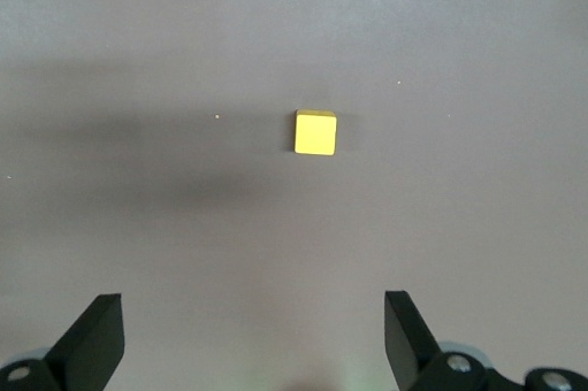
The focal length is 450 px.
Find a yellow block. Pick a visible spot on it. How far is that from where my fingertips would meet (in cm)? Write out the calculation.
Where the fingertips would meet: at (254, 300), depth ≈ 16.4 cm
Yellow block: at (315, 125), depth ≈ 55.7 cm
Forward = object depth − fingertip depth = 55.7 − 16.4 = 39.3 cm
Right of the fingertips ≈ 5.1 cm
Down from the fingertips ≈ -7.6 cm
Distance = √(forward² + right² + down²) = √(39.3² + 5.1² + (-7.6)²) = 40.4 cm
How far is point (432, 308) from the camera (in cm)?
65.4
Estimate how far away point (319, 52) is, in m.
0.580
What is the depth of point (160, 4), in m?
0.571
